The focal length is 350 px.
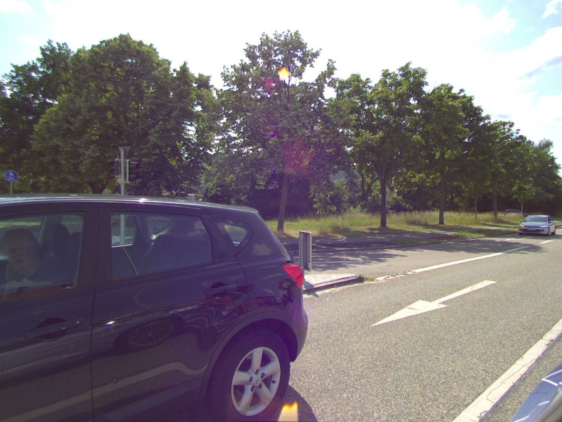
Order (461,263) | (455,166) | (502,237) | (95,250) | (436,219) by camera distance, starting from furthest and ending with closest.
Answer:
(436,219) > (455,166) > (502,237) > (461,263) > (95,250)

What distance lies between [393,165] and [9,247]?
2525 centimetres

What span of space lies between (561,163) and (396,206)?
131 feet

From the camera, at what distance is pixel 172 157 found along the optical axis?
78.2ft

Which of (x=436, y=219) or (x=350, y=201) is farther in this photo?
(x=350, y=201)

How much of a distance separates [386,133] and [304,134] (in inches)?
290

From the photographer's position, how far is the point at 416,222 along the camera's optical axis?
105 ft

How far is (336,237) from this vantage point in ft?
60.3

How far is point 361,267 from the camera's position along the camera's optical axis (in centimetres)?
953

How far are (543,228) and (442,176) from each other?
12945 mm

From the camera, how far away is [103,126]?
1907 cm

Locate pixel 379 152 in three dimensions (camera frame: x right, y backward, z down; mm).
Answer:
(5887, -20890, -3332)

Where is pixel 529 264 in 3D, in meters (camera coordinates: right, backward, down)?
(7.22, -10.32, 1.51)

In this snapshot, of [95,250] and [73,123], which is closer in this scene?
[95,250]

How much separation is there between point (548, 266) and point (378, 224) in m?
18.7

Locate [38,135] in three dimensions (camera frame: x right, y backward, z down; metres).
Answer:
(-13.86, -19.60, -4.14)

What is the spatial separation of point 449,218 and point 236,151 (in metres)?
28.4

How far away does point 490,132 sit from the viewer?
31.3m

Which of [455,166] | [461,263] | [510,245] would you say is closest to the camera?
[461,263]

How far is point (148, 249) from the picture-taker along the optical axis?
3.33 meters

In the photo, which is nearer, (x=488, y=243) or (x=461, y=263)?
(x=461, y=263)

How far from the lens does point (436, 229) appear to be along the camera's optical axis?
2665cm

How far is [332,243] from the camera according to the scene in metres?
15.3
